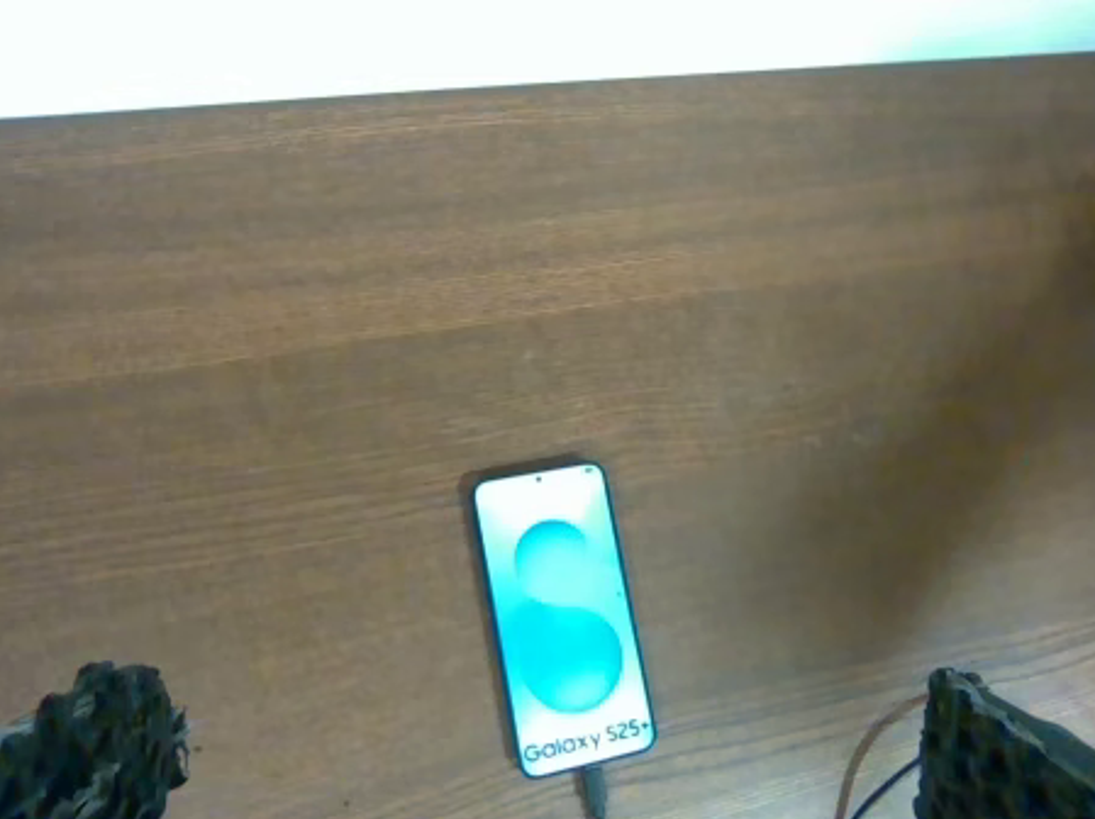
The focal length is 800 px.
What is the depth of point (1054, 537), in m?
0.512
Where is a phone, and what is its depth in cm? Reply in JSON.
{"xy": [574, 676], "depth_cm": 42.0}
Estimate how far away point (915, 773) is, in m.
0.461
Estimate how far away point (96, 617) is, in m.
0.385
